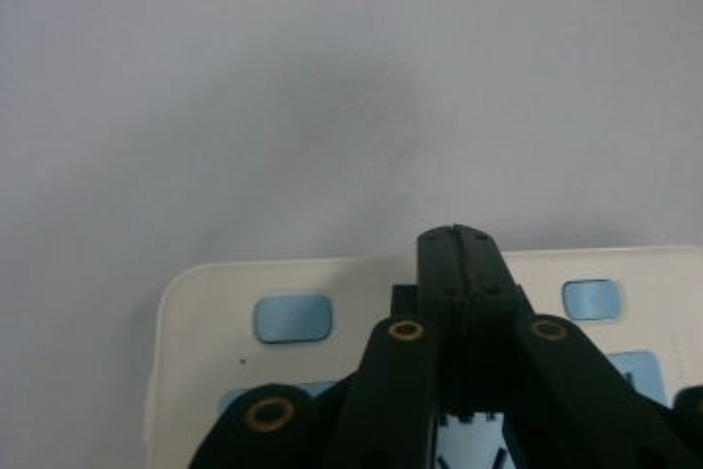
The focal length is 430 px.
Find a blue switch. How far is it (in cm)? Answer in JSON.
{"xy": [588, 296], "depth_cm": 12.6}
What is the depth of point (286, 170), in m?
0.151
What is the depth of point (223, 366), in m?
0.104
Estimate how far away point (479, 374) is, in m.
0.080
